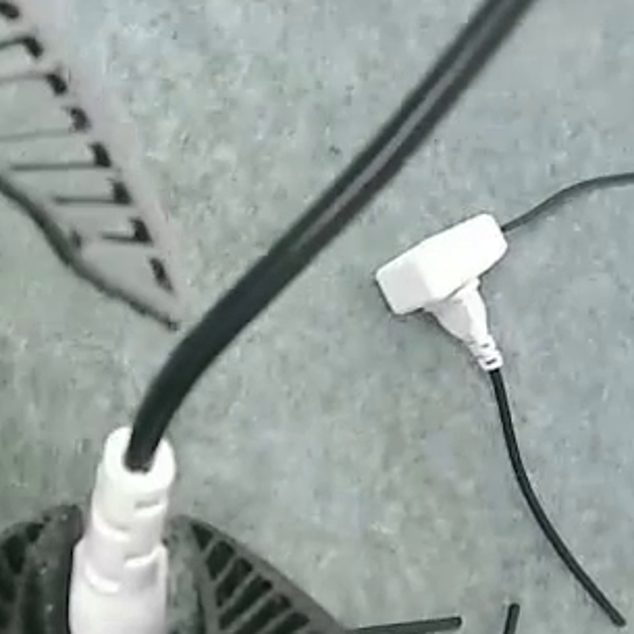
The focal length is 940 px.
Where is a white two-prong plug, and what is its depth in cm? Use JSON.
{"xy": [113, 622], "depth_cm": 10.7}
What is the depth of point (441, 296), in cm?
35.8
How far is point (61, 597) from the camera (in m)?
0.11
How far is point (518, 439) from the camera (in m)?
0.40
